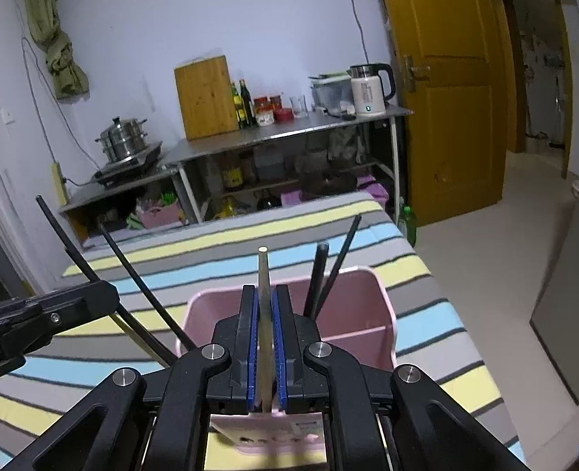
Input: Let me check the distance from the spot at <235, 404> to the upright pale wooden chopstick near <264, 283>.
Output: ~2.1in
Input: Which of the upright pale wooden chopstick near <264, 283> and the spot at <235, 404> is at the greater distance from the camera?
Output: The upright pale wooden chopstick near <264, 283>
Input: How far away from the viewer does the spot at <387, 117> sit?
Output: ~45.8in
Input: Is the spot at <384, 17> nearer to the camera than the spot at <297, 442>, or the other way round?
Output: The spot at <297, 442>
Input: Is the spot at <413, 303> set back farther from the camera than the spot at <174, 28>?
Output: No
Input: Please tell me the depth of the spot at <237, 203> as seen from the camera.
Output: ~67.4in
